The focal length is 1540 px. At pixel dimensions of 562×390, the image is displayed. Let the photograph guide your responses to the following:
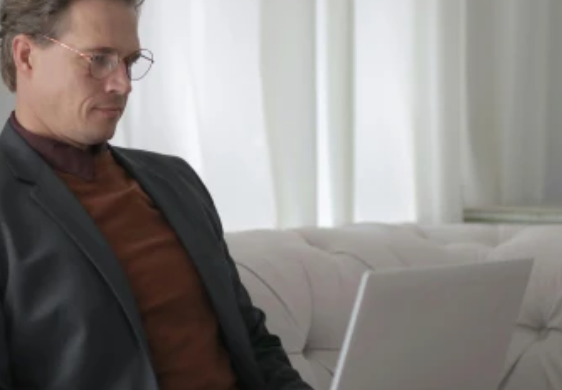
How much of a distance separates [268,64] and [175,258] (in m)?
0.99

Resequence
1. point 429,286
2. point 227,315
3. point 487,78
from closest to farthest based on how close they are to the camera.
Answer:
point 429,286 < point 227,315 < point 487,78

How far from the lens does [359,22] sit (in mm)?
3396

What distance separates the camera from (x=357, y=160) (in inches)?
134

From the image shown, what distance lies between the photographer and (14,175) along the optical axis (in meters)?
1.99

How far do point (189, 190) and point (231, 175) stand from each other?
0.80 metres

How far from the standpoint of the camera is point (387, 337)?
1692 millimetres

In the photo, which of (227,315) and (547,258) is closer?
(227,315)

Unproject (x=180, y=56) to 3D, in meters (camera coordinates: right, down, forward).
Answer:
(-0.20, -0.27, 3.00)

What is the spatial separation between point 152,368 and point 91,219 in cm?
22

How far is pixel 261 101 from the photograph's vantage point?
299 centimetres

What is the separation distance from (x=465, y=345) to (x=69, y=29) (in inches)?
26.8

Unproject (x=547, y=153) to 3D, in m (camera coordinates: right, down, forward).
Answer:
(0.64, -0.10, 3.73)

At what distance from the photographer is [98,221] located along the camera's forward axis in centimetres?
205

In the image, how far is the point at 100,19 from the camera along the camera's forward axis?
2.07 m

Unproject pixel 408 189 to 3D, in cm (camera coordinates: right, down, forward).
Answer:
(27, -1, 334)

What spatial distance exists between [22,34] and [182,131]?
3.02 feet

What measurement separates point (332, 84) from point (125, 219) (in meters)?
1.16

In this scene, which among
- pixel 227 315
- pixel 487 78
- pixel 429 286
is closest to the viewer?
pixel 429 286

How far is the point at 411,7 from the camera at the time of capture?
11.0 ft

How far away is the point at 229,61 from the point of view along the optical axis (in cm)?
299

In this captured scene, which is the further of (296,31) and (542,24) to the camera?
(542,24)
